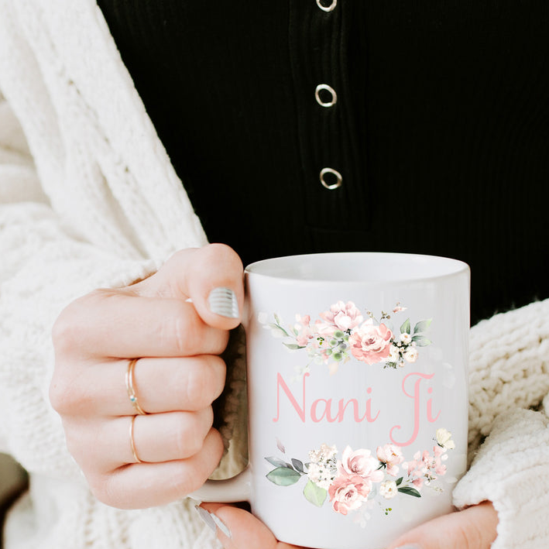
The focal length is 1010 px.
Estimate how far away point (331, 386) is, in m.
0.344
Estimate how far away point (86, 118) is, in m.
0.483
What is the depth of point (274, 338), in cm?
34.9
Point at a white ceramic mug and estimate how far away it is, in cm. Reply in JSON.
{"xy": [353, 396], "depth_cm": 34.5}
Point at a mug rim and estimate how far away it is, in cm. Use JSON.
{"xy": [350, 255], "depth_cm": 39.2}
